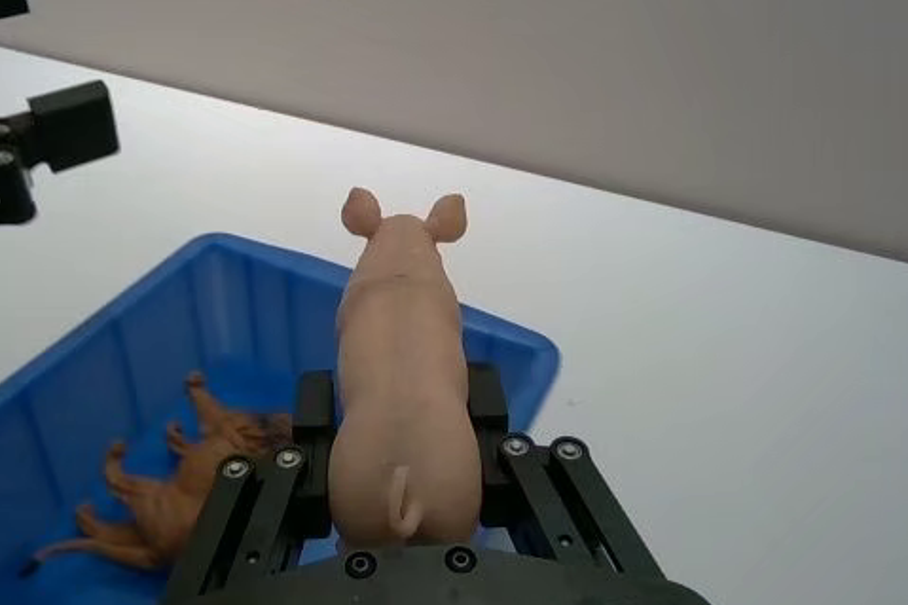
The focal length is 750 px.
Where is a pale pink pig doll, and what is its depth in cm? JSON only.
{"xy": [406, 458], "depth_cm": 13.1}
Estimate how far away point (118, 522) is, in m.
0.293
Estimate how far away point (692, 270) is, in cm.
45.3
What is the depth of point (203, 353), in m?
0.366
